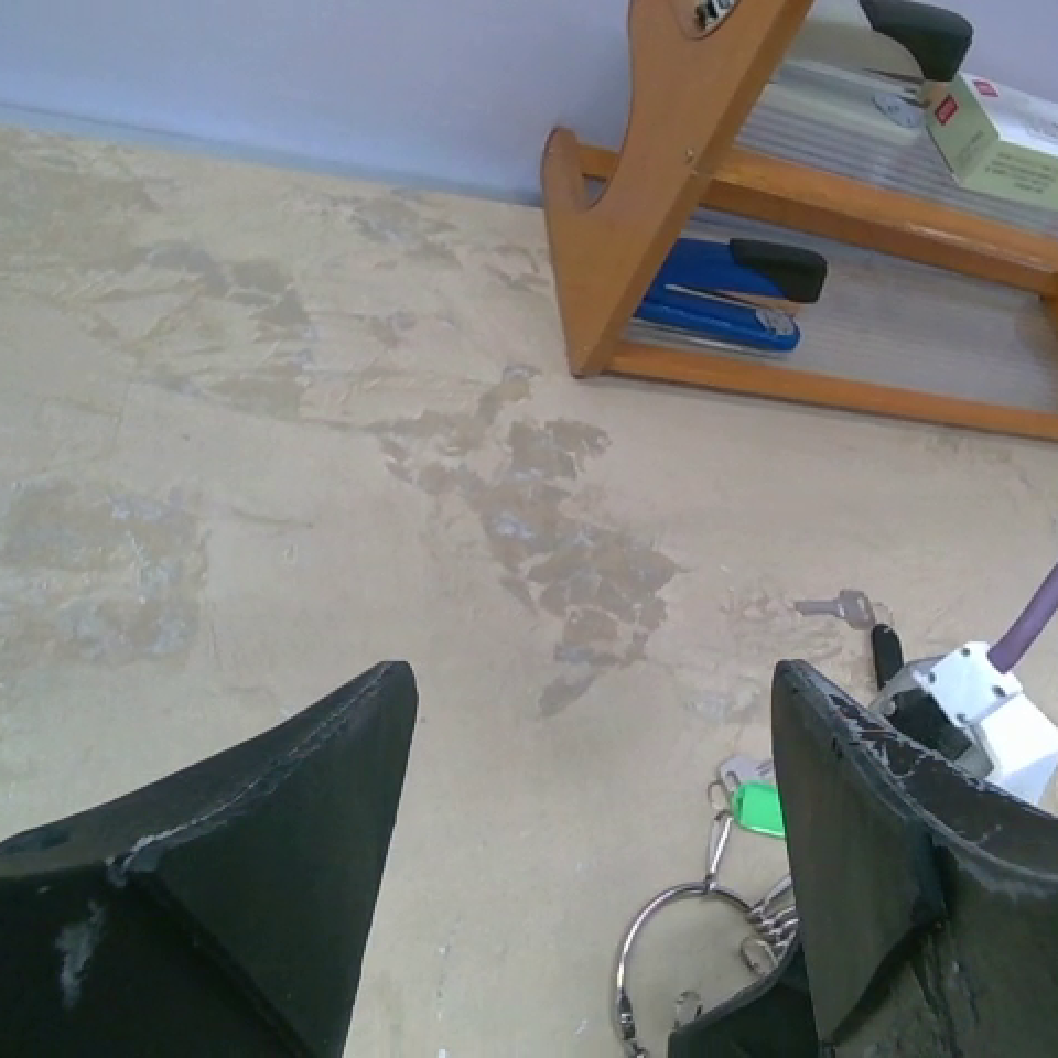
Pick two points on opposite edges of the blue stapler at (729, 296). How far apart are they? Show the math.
Real span ≈ 6.5 cm
Endpoints: (721, 343), (741, 239)
Apparent span = sqrt((741 - 721)^2 + (343 - 239)^2) = 106 px
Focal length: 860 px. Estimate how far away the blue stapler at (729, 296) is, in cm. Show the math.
Distance from the camera = focal length * real span / apparent span = 860 * 6.5 / 106 = 52.7 cm
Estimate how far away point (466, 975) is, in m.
0.32
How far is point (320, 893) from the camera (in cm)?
10.2
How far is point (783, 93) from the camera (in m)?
0.43
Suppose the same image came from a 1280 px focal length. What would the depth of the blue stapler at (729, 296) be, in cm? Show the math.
Distance from the camera = focal length * real span / apparent span = 1280 * 6.5 / 106 = 78.5 cm
